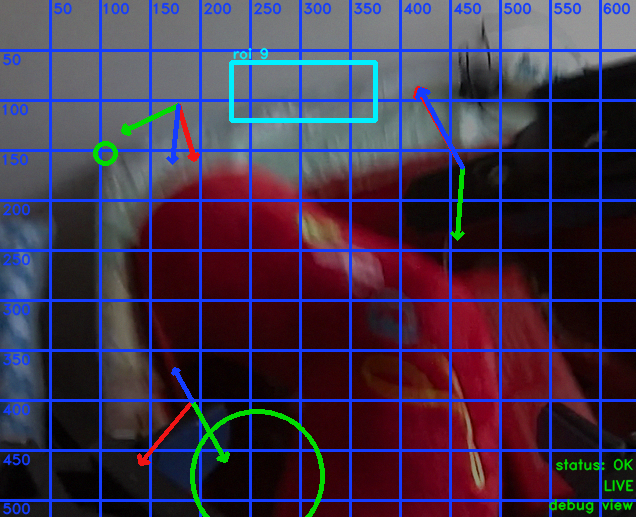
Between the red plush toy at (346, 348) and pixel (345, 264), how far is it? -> The actual distance between pixel (345, 264) and the red plush toy at (346, 348) is close to 33 millimeters.
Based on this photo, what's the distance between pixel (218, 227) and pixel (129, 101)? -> The vector from pixel (218, 227) to pixel (129, 101) has a length of 414 millimeters.
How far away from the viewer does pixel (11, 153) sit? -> The distance from the camera to pixel (11, 153) comes out to 501 millimeters.
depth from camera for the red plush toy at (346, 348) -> The depth of the red plush toy at (346, 348) is 184 millimeters.
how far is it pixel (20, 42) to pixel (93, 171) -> Between pixel (20, 42) and pixel (93, 171), the distance is 190 millimeters.
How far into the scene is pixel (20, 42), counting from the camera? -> Pixel (20, 42) lies at roughly 432 millimeters from the camera.
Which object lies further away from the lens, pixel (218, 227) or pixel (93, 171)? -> Between pixel (93, 171) and pixel (218, 227), the one that lies farther from the camera is pixel (93, 171).
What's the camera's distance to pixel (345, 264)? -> From the lens, pixel (345, 264) is about 195 millimeters away.
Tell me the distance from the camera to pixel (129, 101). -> Relative to the camera, pixel (129, 101) sits at a depth of 529 millimeters.
